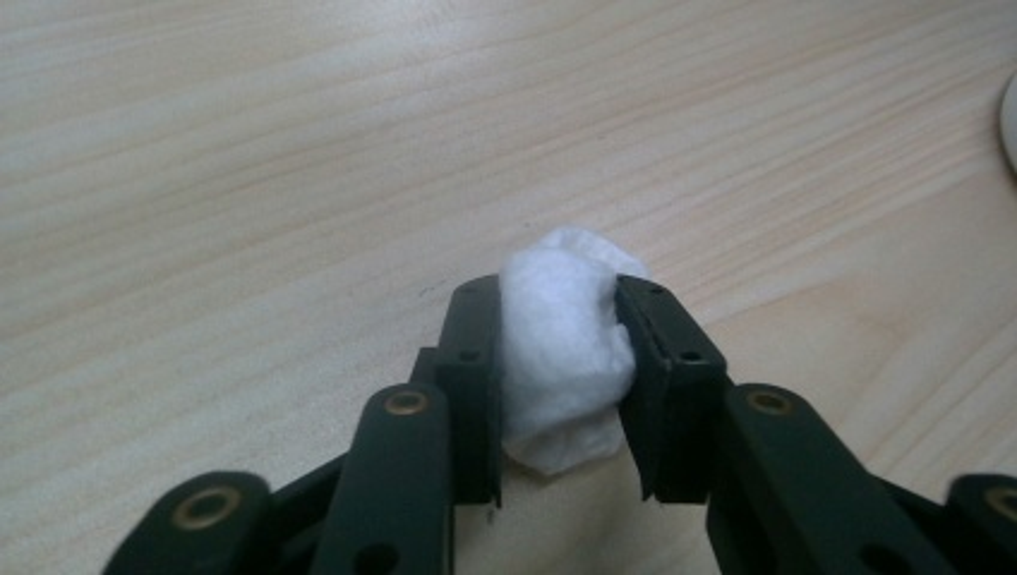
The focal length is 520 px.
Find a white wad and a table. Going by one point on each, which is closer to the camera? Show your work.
White wad: at (564, 348), depth ≈ 7.8 cm
Table: at (241, 154), depth ≈ 12.6 cm
Comparison: 7.8 < 12.6
Closer to the camera: white wad
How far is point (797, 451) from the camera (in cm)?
6.0
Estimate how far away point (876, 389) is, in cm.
12.2
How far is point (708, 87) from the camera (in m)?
0.155
